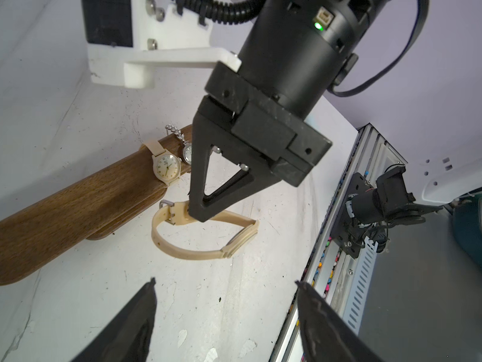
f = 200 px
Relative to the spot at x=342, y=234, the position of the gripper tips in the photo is lower.
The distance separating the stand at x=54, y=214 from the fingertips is 0.187 m.
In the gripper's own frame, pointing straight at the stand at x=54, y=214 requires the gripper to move down.
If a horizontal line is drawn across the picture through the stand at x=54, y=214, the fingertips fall below it.
